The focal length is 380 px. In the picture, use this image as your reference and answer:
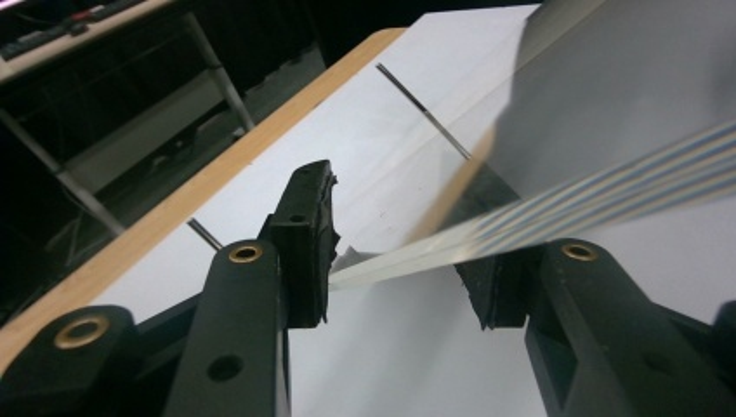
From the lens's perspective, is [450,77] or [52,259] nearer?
[450,77]

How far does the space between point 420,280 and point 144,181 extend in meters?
2.10

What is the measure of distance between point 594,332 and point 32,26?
1707 mm

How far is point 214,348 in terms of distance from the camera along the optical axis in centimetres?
5.4

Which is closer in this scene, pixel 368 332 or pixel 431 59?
pixel 368 332

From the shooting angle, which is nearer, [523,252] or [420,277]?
[523,252]

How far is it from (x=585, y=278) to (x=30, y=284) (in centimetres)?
200.5

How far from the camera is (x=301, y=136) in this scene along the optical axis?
0.42 meters

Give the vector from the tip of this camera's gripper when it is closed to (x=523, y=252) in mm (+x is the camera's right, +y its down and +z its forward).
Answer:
(29, 14, -26)

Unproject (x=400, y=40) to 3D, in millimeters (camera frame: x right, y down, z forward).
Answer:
(47, -249, 558)

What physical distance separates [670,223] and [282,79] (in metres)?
2.54

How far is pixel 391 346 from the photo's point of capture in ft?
0.69

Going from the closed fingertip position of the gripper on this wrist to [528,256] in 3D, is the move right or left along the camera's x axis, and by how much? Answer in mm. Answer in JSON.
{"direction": "right", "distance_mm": 30}

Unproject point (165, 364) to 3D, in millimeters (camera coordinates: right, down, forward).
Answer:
(-34, 26, 63)

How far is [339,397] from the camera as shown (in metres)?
0.20

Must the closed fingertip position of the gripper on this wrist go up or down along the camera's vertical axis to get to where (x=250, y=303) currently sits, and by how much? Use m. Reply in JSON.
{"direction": "down", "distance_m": 0.021}

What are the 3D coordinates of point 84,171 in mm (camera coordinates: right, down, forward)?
(-1061, -141, 1395)

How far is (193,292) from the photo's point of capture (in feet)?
0.94

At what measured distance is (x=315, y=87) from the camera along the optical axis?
56.2 centimetres

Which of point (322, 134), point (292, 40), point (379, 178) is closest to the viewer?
point (379, 178)

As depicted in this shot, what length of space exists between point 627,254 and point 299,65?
2.66 m

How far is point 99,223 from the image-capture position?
1666mm

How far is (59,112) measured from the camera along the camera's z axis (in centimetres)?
158.3

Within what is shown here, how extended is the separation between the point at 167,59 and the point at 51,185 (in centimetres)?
85.0

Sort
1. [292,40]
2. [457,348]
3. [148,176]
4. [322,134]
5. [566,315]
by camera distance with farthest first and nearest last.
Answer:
1. [292,40]
2. [148,176]
3. [322,134]
4. [457,348]
5. [566,315]

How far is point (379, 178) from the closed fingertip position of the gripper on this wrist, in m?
0.22

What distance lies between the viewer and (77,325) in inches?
2.33
